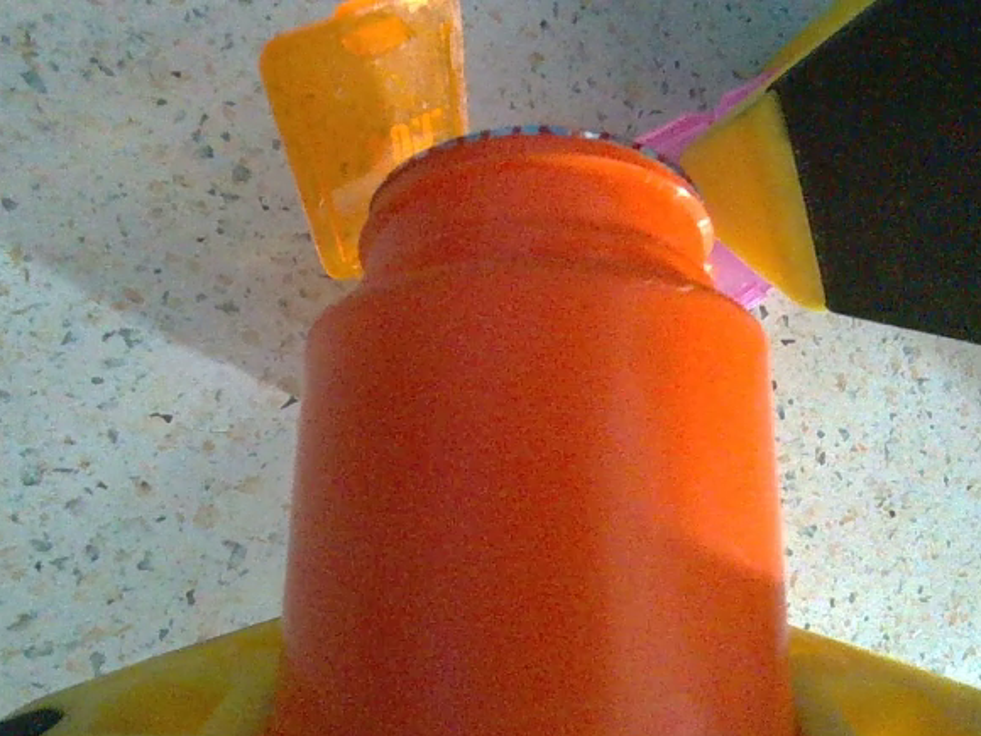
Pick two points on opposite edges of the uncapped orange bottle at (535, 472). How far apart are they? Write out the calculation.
True span ≈ 4.7 cm
Edges: (296, 472), (777, 472)
Apparent span = 777 − 296 = 481 px
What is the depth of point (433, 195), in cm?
6.5
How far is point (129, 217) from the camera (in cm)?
11.7
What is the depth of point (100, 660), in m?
0.11
